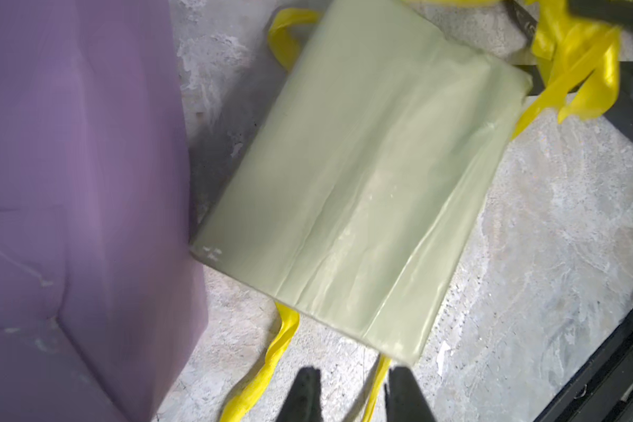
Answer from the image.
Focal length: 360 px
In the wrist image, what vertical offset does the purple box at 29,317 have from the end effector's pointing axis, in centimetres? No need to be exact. Go 1 centimetre up.
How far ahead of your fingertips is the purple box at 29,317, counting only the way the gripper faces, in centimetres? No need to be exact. Roughly 1 centimetre.
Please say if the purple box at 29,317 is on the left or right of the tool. Pretty sure it's left.
